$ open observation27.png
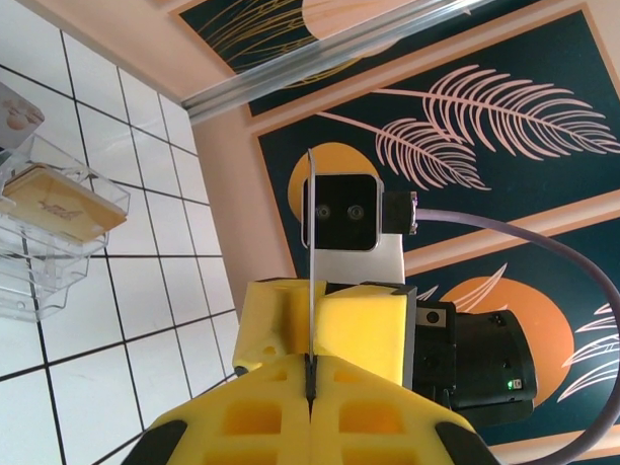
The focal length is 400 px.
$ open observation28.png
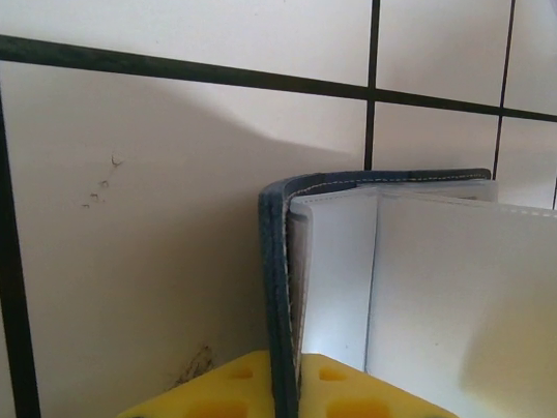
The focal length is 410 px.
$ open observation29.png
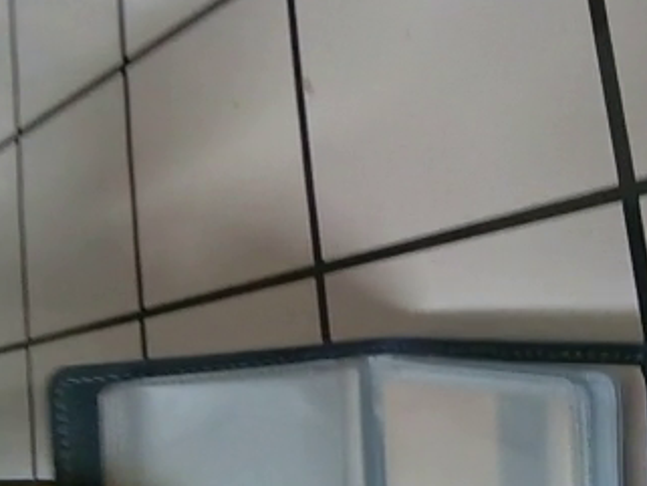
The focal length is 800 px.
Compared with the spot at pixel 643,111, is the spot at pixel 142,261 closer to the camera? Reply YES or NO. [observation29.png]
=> NO
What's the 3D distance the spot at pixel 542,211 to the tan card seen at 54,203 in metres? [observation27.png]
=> About 0.695 m.
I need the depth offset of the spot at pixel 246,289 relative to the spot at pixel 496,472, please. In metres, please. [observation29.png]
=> Roughly 0.092 m farther from the camera.
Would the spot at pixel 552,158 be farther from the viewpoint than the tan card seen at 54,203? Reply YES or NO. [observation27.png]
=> YES
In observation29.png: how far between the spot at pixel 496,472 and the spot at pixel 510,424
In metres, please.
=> Just about 0.012 m.
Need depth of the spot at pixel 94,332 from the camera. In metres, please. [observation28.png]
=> It's about 0.082 m away.
